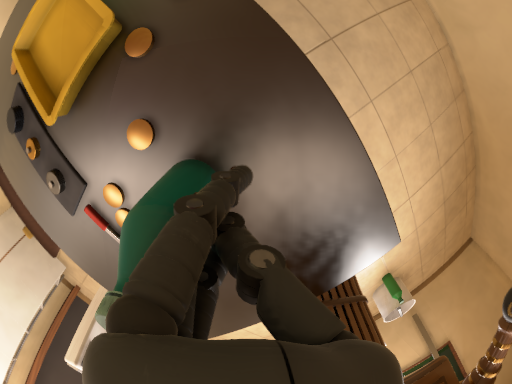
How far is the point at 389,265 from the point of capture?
1552mm

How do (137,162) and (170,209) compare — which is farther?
(137,162)

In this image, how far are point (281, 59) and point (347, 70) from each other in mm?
949

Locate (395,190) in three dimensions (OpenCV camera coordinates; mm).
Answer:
(1005, -11, 1181)

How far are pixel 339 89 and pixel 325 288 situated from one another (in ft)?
3.17

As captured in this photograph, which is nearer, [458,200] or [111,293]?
[111,293]

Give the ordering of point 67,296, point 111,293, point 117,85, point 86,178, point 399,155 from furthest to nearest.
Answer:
point 67,296 → point 399,155 → point 86,178 → point 117,85 → point 111,293

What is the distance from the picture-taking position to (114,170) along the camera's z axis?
236 millimetres

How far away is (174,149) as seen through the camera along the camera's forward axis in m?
0.23

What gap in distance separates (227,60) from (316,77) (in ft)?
0.34

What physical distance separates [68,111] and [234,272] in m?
0.33

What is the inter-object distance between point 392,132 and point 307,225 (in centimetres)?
113.7

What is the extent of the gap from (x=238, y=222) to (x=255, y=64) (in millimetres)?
181

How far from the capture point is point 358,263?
33.8cm

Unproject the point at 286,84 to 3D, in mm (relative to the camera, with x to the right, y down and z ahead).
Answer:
(35, -123, 202)

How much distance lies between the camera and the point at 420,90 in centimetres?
86.5

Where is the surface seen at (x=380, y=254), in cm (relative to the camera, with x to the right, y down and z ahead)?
(25.3, 12.7, 33.3)

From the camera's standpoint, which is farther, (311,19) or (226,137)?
(311,19)

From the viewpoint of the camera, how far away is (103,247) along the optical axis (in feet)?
0.98

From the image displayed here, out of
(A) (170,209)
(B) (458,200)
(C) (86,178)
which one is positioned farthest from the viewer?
(B) (458,200)

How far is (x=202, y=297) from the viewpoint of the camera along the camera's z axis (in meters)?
0.09

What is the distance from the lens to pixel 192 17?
0.16 metres

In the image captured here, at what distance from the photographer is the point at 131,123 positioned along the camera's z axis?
20.3 centimetres
